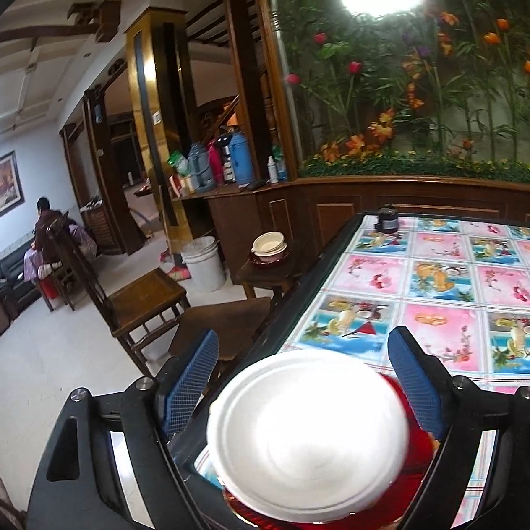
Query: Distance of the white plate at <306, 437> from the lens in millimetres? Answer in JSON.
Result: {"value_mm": 187}
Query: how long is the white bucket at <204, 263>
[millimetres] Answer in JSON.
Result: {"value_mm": 446}
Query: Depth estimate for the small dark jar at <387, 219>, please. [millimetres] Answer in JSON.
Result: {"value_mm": 647}
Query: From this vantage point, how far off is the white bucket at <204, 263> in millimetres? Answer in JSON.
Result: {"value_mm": 1850}
